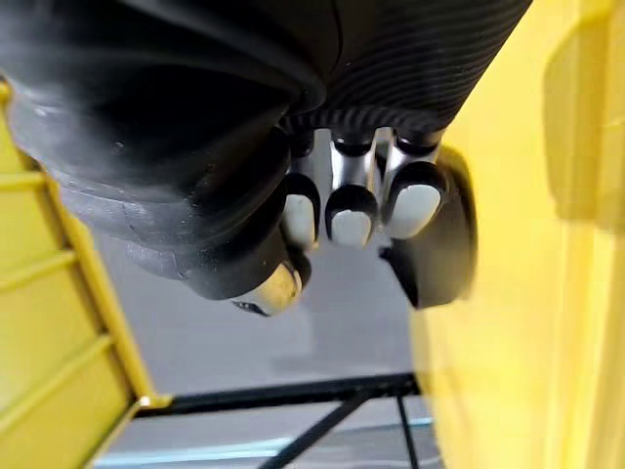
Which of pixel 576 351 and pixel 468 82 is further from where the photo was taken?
pixel 576 351

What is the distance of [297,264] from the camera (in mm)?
130

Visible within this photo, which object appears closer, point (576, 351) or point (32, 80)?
point (32, 80)

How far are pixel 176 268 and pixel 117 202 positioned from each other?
25mm

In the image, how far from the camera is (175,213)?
0.203 ft

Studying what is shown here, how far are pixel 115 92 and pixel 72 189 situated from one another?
1.18 inches

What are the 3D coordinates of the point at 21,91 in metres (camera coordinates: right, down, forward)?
(-0.041, -0.022, 0.042)

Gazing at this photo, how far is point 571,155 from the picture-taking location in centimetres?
15.9

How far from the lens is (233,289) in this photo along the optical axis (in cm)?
9.4

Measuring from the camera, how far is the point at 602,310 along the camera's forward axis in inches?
6.42

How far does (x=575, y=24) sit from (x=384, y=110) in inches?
5.27

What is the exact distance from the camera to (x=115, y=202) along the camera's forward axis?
61 millimetres

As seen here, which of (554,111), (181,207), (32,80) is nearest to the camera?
(32,80)

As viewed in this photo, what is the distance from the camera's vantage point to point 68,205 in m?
0.07

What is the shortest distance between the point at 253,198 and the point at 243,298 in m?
0.04

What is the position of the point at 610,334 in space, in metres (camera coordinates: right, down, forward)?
(0.170, 0.049, 0.161)

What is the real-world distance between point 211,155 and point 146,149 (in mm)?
10

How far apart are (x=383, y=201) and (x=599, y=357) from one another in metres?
0.17

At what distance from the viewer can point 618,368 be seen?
161 millimetres

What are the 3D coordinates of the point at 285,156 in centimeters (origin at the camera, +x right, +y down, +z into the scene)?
(-0.5, -2.2, 7.4)

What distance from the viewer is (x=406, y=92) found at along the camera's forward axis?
0.264ft

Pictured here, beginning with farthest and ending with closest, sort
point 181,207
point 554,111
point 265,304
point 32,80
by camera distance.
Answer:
point 554,111, point 265,304, point 181,207, point 32,80

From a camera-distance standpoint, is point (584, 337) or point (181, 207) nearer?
point (181, 207)
